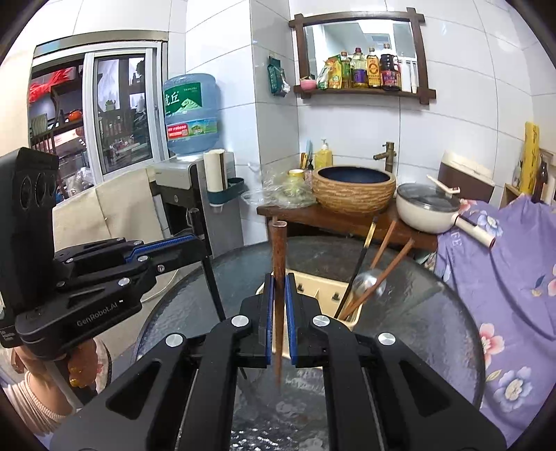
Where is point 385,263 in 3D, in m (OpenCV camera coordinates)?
(0.315, 0.115, 0.559)

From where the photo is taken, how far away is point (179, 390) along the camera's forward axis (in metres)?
0.050

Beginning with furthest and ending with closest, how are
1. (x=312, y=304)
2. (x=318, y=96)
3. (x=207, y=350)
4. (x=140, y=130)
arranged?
(x=318, y=96)
(x=140, y=130)
(x=312, y=304)
(x=207, y=350)

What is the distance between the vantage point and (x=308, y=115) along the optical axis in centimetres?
112.7

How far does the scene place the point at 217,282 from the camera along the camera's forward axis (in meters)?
0.543

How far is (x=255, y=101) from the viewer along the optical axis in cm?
83.3

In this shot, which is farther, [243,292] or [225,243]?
[225,243]

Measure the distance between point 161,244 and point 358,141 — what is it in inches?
45.26

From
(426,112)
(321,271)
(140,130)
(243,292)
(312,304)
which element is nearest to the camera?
(312,304)

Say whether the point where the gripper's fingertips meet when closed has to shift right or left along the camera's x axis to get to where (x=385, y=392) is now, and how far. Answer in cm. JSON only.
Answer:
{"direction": "right", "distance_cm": 3.3}

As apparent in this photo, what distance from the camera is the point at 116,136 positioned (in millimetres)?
808

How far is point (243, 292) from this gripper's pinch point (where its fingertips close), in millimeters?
407

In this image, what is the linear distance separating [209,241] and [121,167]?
24.26 inches

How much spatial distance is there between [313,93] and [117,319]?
1.253 meters

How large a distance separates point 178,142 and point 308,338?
39.05 inches

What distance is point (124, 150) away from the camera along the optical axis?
2.825ft

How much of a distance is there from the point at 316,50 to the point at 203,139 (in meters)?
0.835

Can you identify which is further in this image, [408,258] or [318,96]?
[318,96]

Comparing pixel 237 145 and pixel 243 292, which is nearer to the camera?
pixel 243 292

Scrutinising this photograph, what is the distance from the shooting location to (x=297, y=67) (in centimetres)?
100.2

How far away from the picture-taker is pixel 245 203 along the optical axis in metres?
1.112

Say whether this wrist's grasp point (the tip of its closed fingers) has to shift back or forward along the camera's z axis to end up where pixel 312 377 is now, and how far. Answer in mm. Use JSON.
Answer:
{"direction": "forward", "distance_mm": 167}

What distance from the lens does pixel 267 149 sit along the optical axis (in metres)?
0.980

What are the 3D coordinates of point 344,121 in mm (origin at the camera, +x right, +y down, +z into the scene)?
(369, -563, 1037)

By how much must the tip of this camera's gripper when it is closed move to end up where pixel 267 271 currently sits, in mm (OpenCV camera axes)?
(-29, 94, 446)

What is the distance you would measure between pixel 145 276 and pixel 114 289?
0.024m

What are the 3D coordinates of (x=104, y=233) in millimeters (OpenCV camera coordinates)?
(-835, 46, 783)
